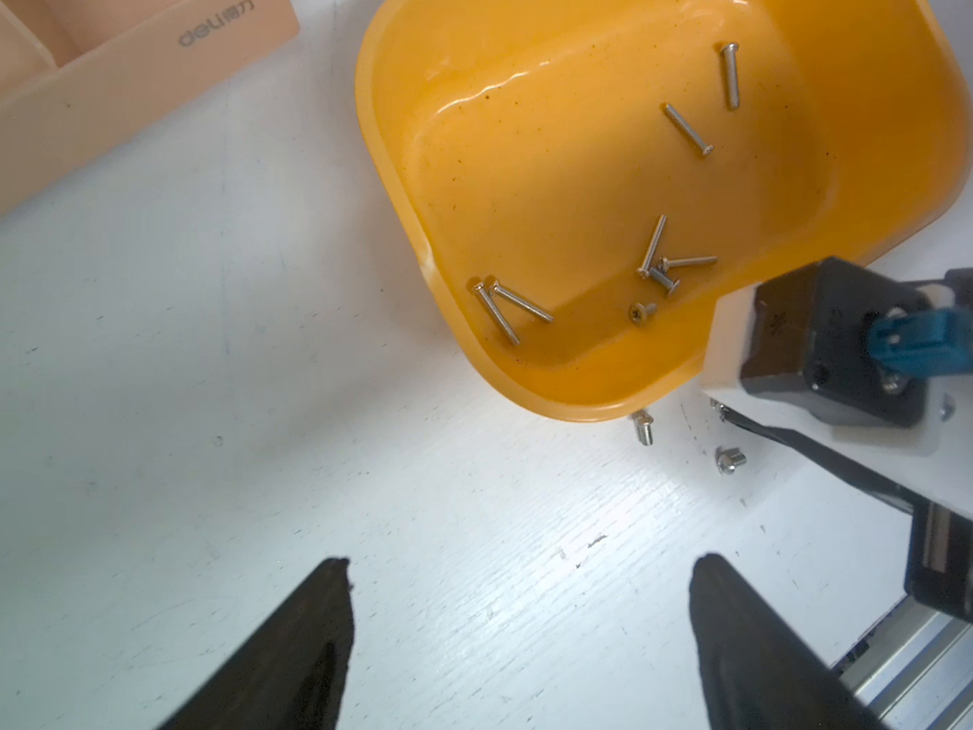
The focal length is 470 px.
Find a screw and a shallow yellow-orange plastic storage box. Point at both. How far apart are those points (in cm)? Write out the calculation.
Screw: at (677, 118), depth ≈ 24.7 cm
Shallow yellow-orange plastic storage box: at (527, 55), depth ≈ 23.3 cm
Offset across the image ≈ 8.2 cm
Depth offset = 24.7 - 23.3 = 1.4 cm
Total distance = √(offset across the image² + depth offset²) = √(8.2² + 1.4²) = 8.3 cm
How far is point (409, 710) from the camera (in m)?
0.201
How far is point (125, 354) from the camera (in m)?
0.195
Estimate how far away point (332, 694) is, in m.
0.085
